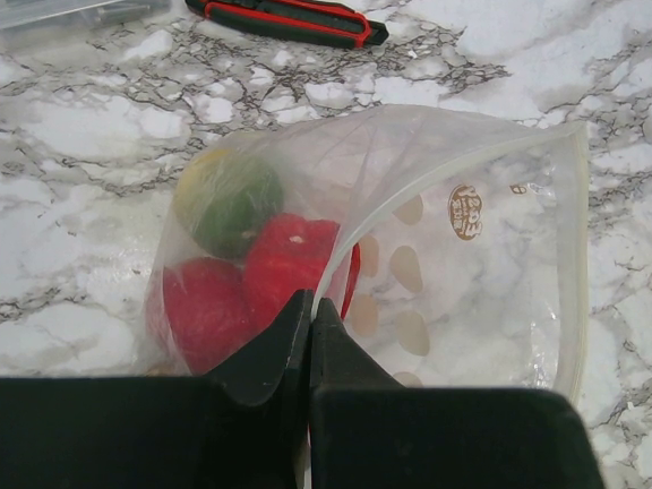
1. distance from camera to the spot at (172,34)? In centimeters, please. Tell me briefly.
Roughly 35.2 cm.
2. distance from camera to the spot at (588,1)? In centimeters, please. Tell me briefly.
Roughly 41.3 cm.
3. distance from camera to the spot at (319,48)? In centimeters, please. Tell me briefly.
Roughly 36.9 cm.
